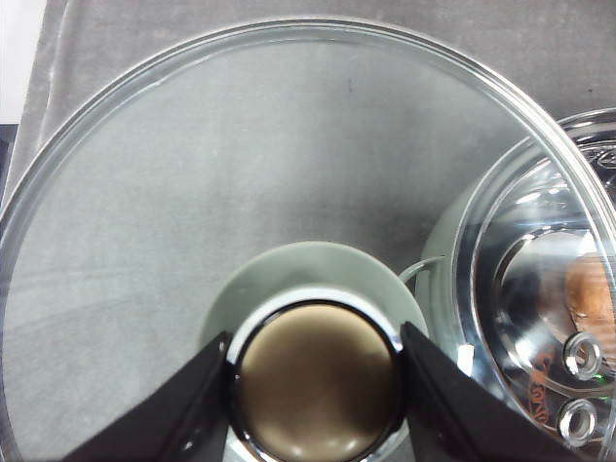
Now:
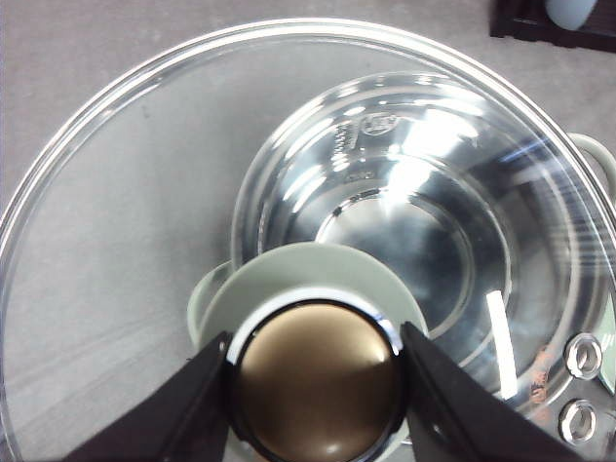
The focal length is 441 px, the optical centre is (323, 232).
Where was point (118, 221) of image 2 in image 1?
[302, 183]
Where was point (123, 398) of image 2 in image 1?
hidden
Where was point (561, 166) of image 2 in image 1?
out of view
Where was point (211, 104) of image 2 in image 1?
[415, 93]
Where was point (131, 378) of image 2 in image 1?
hidden
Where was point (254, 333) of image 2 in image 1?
moved
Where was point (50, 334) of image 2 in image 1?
[219, 269]
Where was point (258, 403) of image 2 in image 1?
on the gripper
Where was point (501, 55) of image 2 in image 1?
out of view
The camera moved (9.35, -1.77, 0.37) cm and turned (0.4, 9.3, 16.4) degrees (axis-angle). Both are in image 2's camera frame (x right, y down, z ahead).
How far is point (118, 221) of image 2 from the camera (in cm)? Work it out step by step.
Match in image 1: (302, 183)
Lens distortion: small
With the camera's turn undone = (302, 183) rotated by (-0.4, -9.3, -16.4) degrees = (217, 203)
Parallax in x = 217 − 118 = 99 px
Pixels from centre = 217 − 323 = -106 px
Depth = (focal length × move right − pixels from centre × move ahead) ÷ parallax = (441 × 9.35 − (-106) × 0.37) ÷ 99 = (4123.35 − (-39.22)) ÷ 99 = 4162.57 ÷ 99 = 42.0 cm
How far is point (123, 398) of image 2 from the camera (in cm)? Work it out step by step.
Match in image 1: hidden, so can't triangulate
Estimated depth ≈ 38.5 cm
